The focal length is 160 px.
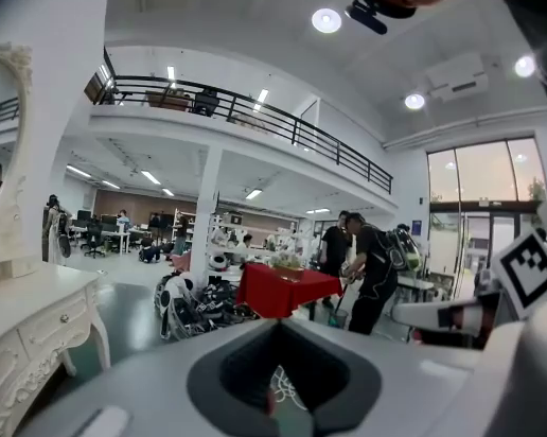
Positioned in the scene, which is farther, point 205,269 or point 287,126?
point 287,126

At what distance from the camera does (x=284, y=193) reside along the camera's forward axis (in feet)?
14.492

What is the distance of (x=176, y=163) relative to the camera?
10.939ft

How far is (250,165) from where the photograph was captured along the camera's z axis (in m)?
3.134

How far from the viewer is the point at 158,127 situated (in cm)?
203.6

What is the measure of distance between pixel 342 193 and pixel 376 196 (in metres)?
1.186

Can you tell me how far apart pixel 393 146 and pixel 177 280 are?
6.738 meters

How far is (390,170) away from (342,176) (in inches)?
113.93

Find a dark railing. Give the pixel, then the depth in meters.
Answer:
[248, 111], 2.868 meters

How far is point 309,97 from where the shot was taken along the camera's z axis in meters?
3.796

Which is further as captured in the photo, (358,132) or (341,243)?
(358,132)

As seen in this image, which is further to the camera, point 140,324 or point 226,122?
point 226,122

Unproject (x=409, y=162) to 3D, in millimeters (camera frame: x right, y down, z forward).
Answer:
(4291, -1900, 4124)

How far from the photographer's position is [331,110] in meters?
3.828

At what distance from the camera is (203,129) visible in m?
2.309

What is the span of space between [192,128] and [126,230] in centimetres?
404.1

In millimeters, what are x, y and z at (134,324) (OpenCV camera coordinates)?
(-1391, 992, 1061)

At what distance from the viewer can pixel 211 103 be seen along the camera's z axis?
2.557m
